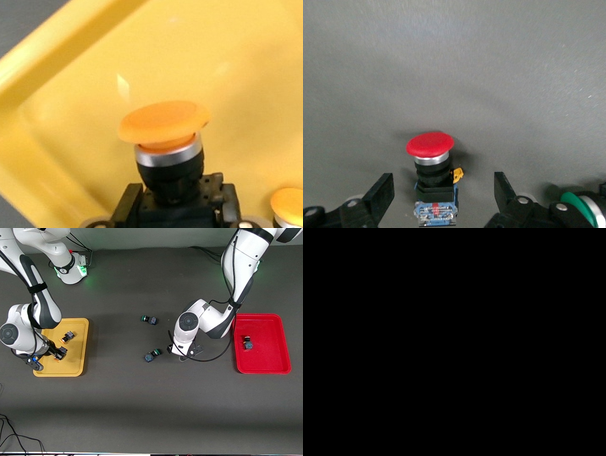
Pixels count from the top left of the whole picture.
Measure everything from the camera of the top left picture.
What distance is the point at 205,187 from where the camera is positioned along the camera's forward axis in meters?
0.142

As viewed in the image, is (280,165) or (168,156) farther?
(280,165)

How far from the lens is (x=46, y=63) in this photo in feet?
0.662

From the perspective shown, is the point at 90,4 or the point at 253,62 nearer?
the point at 90,4

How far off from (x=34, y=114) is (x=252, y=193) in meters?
0.164

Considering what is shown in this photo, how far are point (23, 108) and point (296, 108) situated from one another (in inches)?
7.28

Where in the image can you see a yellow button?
(164, 140)

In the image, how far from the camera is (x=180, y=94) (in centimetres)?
22.0

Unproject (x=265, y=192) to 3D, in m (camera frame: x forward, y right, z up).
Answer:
(0.239, 0.085, -0.058)

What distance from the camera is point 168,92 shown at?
22.0cm

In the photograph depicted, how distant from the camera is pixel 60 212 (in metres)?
0.226

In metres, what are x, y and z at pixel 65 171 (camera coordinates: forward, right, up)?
(0.241, -0.059, -0.040)

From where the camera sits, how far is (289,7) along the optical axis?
197mm

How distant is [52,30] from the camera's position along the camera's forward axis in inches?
7.33

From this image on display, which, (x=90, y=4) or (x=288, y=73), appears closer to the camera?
(x=90, y=4)

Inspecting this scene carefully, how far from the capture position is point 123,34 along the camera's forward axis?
21.0 cm

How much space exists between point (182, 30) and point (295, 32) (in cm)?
7.4

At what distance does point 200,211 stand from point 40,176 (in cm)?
13.3
